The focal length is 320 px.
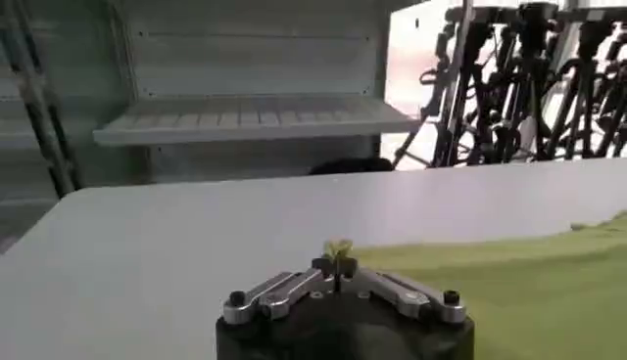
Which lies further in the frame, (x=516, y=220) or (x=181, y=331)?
(x=516, y=220)

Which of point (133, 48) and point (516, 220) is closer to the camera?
point (516, 220)

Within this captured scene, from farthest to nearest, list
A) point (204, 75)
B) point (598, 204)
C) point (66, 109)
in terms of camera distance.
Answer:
point (204, 75), point (66, 109), point (598, 204)

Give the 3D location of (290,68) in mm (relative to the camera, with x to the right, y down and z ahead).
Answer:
(-88, -421, 1181)

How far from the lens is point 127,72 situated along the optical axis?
1.060 m

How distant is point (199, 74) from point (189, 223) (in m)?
0.924

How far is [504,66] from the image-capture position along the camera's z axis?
3.169 ft

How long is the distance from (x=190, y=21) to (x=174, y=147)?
43.3 cm

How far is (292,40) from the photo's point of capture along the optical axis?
1143 millimetres

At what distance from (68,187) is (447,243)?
2.686ft

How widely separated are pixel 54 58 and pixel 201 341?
2.498 feet

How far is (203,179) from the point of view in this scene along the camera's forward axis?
1243 mm

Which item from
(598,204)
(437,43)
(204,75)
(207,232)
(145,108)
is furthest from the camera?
(437,43)

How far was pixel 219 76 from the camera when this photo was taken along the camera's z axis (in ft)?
3.737

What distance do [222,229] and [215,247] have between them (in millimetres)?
30

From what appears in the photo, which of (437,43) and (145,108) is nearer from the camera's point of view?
(145,108)

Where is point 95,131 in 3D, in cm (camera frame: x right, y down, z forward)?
(-55.3, -13.3, 81.0)

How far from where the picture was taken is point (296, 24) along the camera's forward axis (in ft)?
3.690

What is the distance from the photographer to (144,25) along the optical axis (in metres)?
1.030

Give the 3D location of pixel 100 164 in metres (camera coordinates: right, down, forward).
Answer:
(-0.563, -0.051, 0.844)

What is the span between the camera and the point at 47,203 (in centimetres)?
112.2

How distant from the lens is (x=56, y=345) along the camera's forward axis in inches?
8.39

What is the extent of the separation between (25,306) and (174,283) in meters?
0.104
